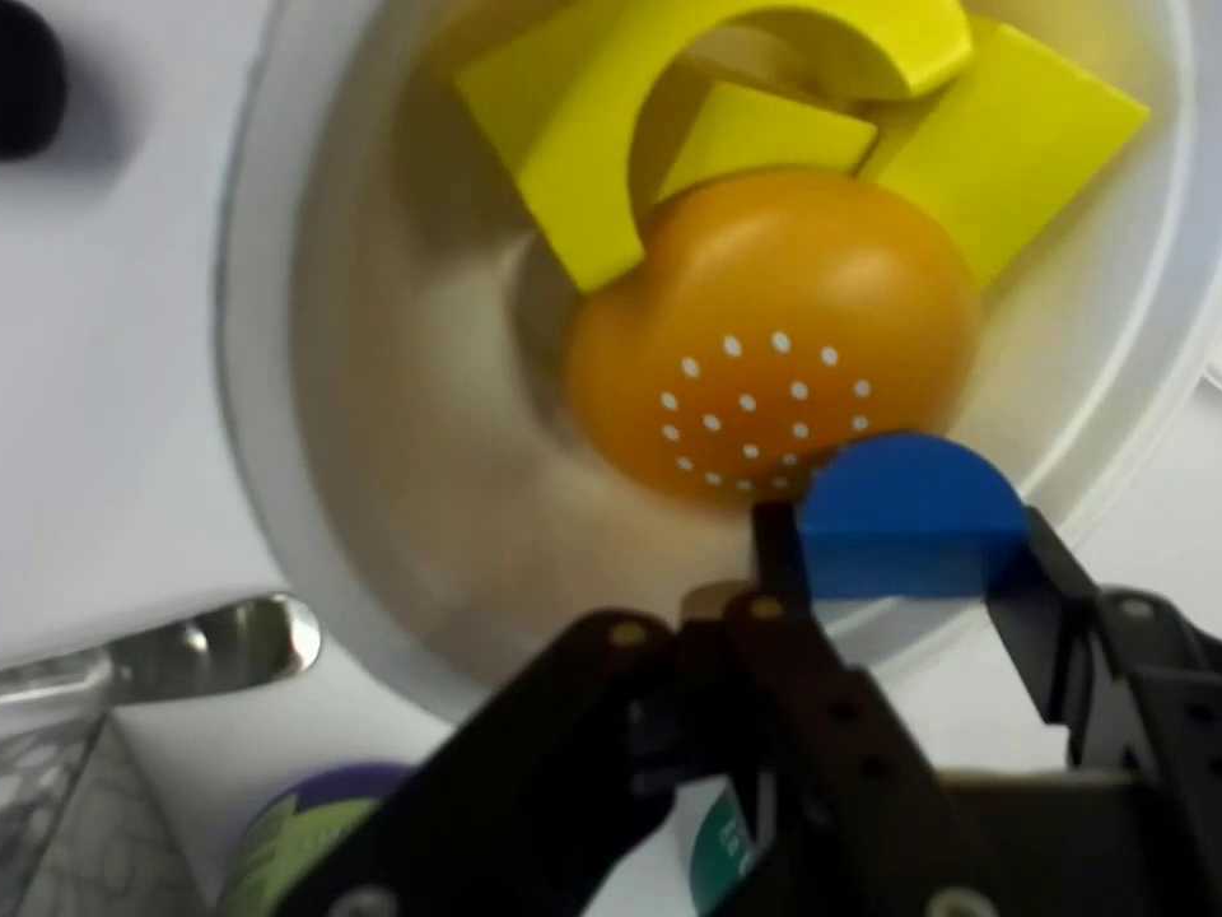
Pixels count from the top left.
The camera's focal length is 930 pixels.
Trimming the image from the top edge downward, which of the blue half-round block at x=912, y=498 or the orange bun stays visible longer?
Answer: the blue half-round block
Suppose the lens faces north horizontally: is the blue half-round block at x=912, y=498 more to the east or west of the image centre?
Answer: east
